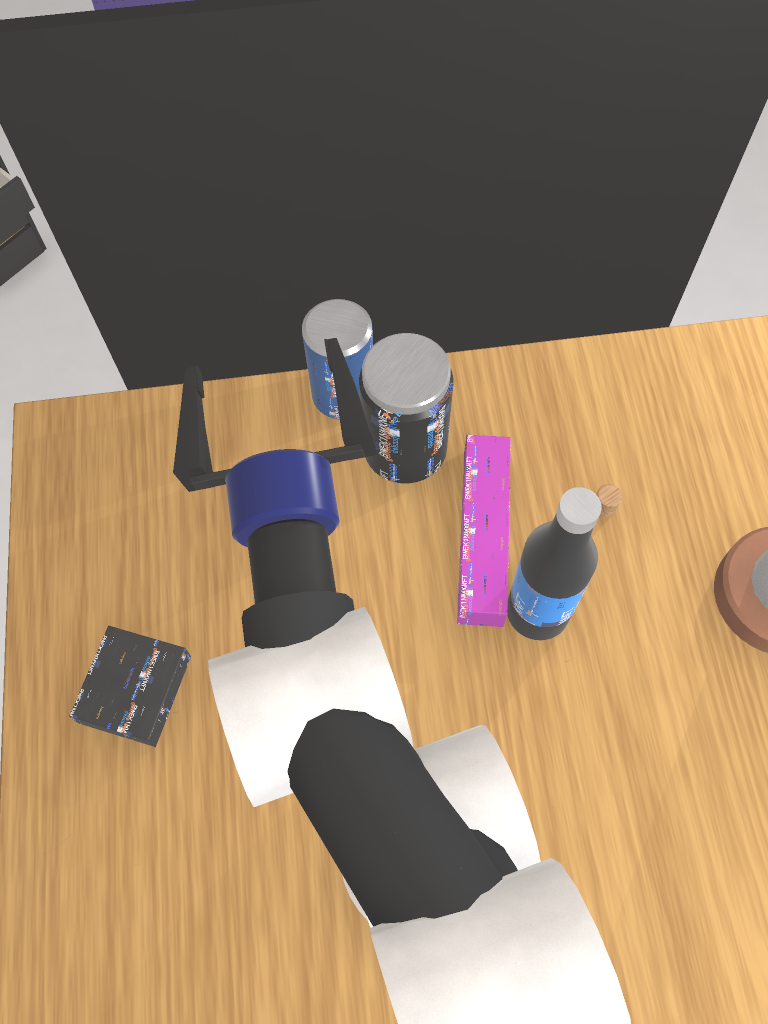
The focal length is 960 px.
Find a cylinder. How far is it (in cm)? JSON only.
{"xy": [609, 499], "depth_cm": 92.5}
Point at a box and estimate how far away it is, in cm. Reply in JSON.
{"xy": [131, 686], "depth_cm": 85.0}
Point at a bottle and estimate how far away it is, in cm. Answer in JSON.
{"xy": [555, 567], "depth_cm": 75.2}
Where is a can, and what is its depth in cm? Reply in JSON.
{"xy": [350, 338], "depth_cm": 89.0}
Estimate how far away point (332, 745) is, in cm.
60.7
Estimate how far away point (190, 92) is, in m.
1.109
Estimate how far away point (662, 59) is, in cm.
115.4
